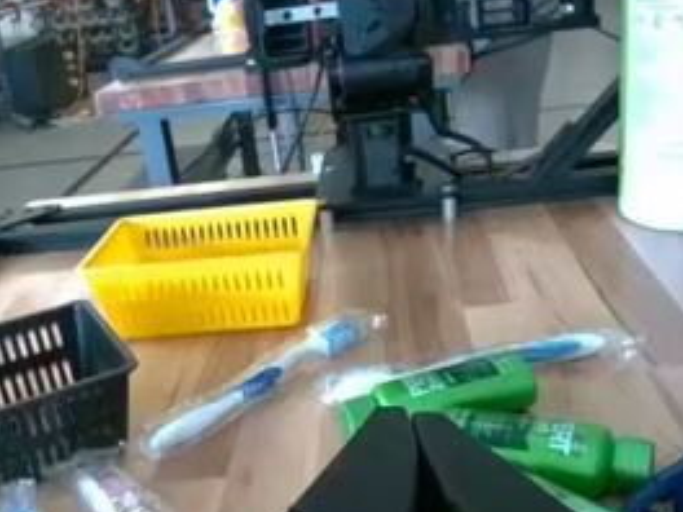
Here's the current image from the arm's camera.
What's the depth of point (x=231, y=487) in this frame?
0.40 m
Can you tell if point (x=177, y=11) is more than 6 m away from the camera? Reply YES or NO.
NO
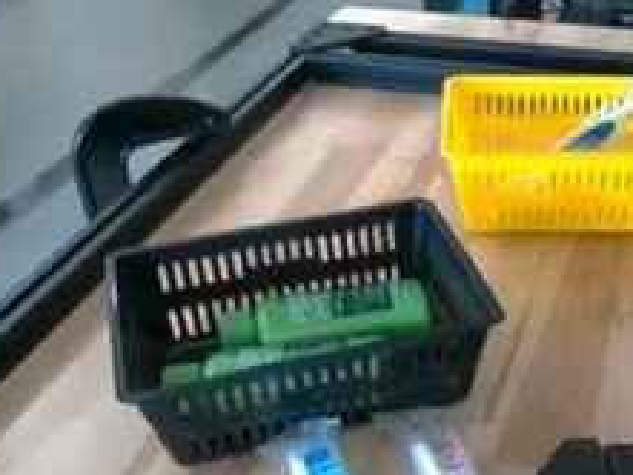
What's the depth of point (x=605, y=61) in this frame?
0.73 m
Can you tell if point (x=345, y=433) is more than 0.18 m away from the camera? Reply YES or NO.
YES
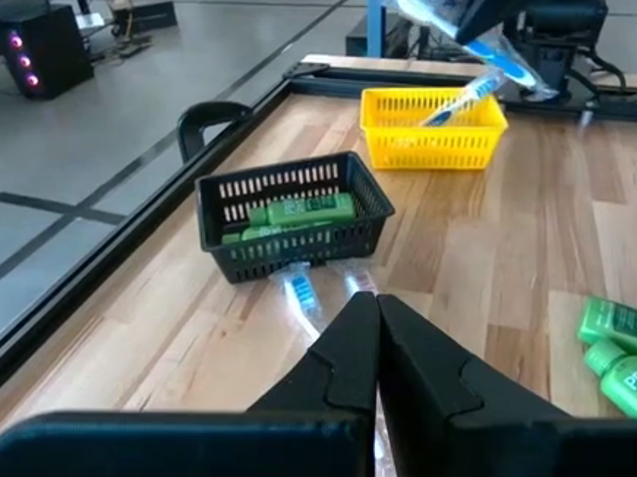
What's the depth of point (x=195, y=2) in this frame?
5.29 m
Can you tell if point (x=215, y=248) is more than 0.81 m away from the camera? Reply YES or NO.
NO
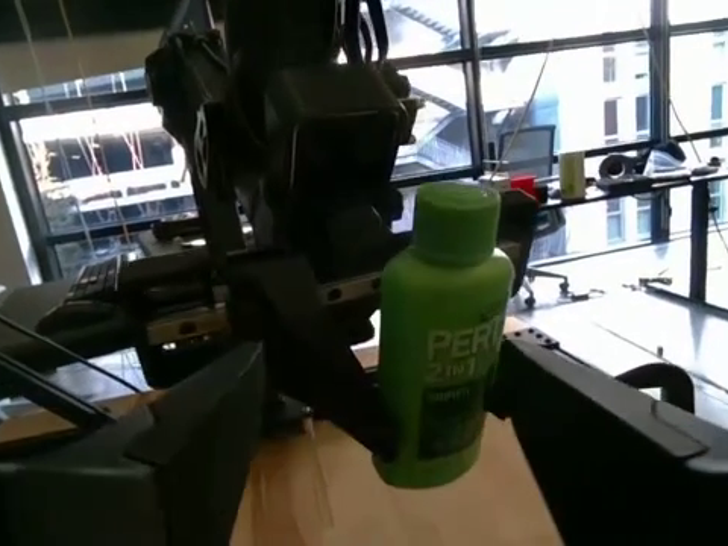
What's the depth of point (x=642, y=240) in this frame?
3.77 m
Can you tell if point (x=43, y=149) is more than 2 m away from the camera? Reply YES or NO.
YES
